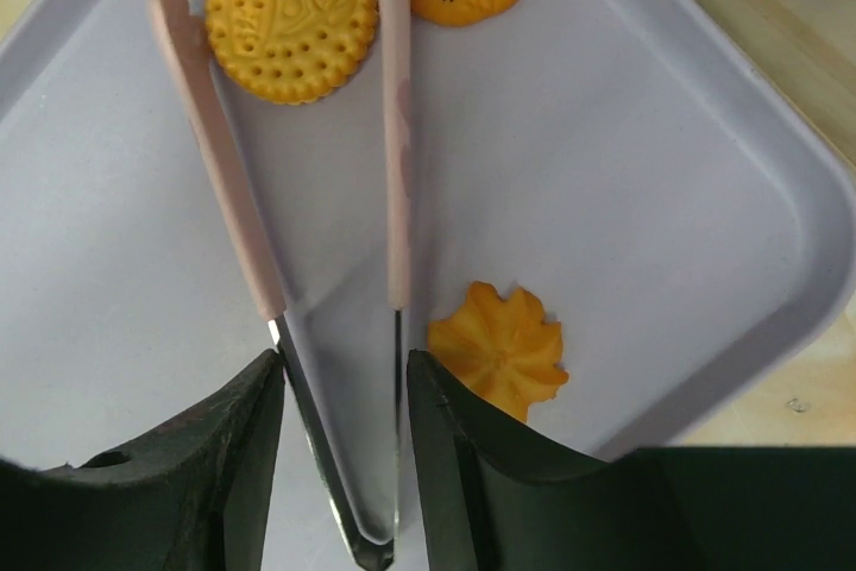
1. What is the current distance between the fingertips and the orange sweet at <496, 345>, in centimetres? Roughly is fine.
4 centimetres
